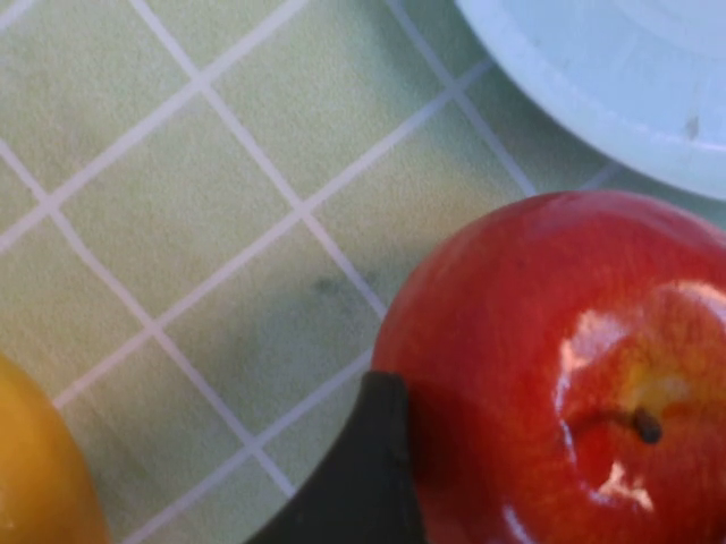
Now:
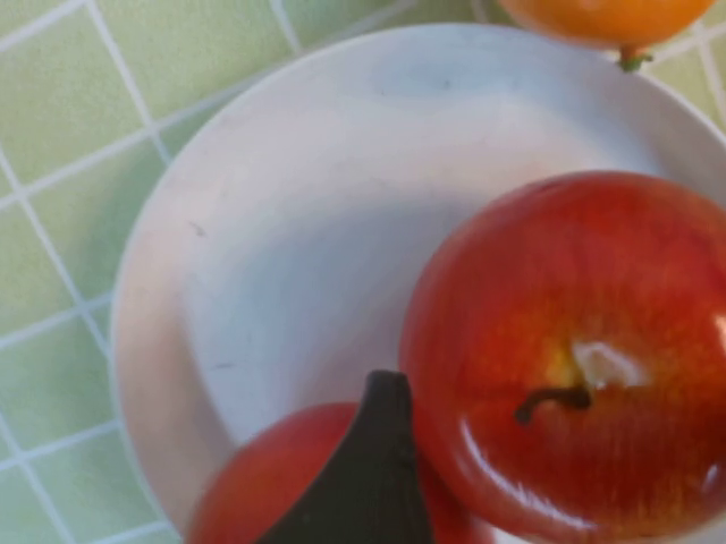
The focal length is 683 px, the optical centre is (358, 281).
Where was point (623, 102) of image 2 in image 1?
out of view
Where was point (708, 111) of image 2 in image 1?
out of view
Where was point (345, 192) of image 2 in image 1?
out of view
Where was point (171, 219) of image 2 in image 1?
out of view
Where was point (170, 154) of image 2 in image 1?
out of view
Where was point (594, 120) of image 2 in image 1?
out of view
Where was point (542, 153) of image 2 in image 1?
out of view
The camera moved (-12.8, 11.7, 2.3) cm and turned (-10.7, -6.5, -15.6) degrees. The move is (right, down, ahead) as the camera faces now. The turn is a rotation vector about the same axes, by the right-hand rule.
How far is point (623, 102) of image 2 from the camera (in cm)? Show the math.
Same point in image 1: out of view, so can't triangulate
Estimated depth ≈ 17.6 cm
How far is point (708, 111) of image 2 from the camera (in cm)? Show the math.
Same point in image 1: out of view, so can't triangulate
Estimated depth ≈ 17.8 cm
